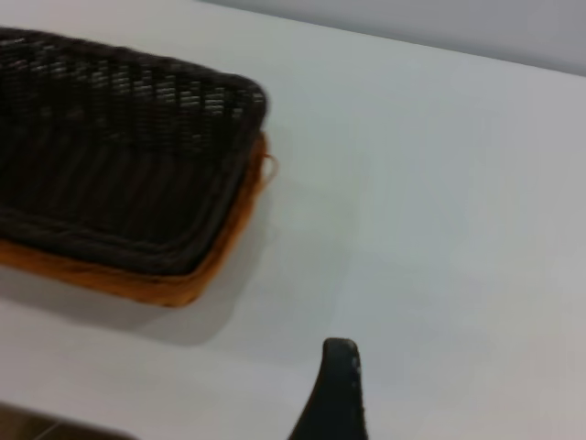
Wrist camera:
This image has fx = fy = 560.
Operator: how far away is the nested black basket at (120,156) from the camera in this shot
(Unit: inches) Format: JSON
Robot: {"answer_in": 23.3}
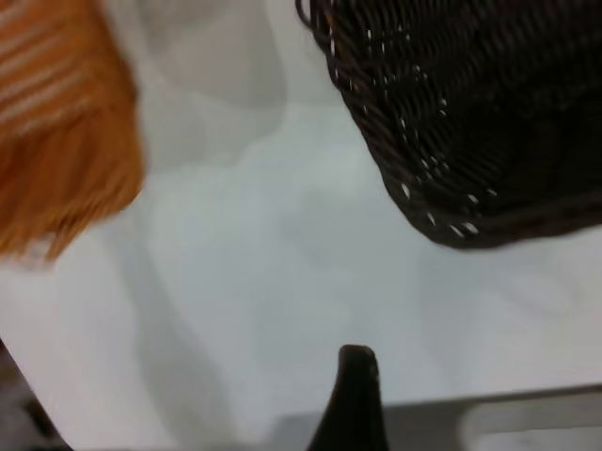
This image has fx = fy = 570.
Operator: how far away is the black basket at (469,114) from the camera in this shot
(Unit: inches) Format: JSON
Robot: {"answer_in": 12.3}
